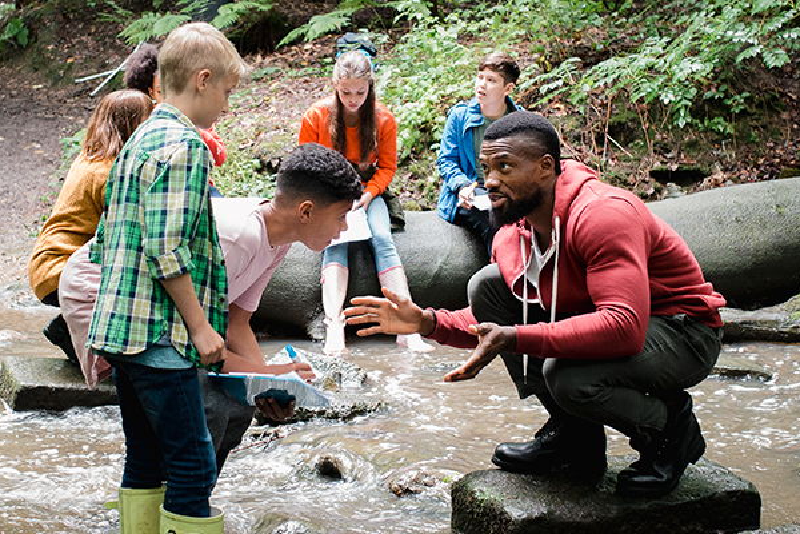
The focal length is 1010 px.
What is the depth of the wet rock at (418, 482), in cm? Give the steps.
Endpoints: (388, 490), (462, 473)
Real span ≈ 25.6 cm
Span in the image = sqrt((462 - 388)^2 + (490 - 473)^2) = 76 px
Depth = focal length * real span / span in the image = 1010 * 25.6 / 76 = 340.2 cm
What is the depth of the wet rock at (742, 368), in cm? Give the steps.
Endpoints: (712, 367), (773, 372)
Real span ≈ 29.1 cm
Span in the image = sqrt((773 - 712)^2 + (372 - 367)^2) = 61 px
Depth = focal length * real span / span in the image = 1010 * 29.1 / 61 = 481.8 cm
